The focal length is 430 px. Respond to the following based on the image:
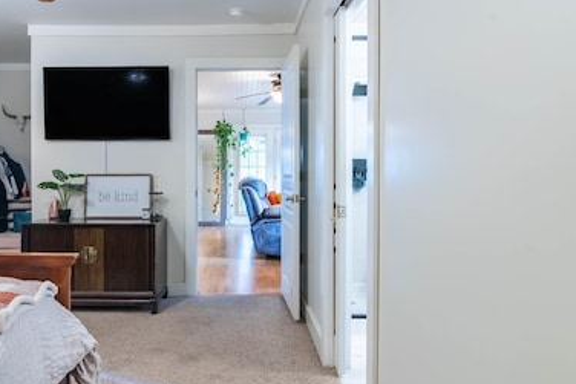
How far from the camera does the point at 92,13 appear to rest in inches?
129

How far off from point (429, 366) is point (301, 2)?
2817 millimetres

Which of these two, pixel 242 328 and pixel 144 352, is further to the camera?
pixel 242 328

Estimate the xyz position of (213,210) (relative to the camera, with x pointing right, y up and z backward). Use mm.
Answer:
(-1619, -381, -8993)

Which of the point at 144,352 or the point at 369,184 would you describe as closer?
the point at 369,184

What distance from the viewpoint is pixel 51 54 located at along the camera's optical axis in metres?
3.59

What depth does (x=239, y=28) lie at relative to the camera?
3.75 m

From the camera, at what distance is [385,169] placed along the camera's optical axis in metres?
1.47

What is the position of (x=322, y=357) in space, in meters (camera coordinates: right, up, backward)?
(0.18, -0.94, -2.54)

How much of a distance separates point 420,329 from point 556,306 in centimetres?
54

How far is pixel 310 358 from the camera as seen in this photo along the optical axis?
104 inches

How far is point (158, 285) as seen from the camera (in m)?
3.44

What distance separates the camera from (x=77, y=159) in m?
3.70

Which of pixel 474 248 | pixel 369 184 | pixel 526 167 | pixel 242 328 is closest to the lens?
pixel 526 167

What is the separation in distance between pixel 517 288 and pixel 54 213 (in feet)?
11.6

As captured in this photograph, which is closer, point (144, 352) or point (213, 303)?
point (144, 352)

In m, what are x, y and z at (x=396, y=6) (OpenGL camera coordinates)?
(0.33, 0.58, -1.39)

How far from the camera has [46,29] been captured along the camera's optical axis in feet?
11.6

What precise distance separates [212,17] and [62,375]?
295 cm

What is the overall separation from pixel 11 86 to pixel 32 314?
171 inches

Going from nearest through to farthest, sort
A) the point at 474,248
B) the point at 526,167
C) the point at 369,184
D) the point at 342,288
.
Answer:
the point at 526,167, the point at 474,248, the point at 369,184, the point at 342,288

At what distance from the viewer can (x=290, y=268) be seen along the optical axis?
3.39m

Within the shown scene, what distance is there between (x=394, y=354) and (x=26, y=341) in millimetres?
1207
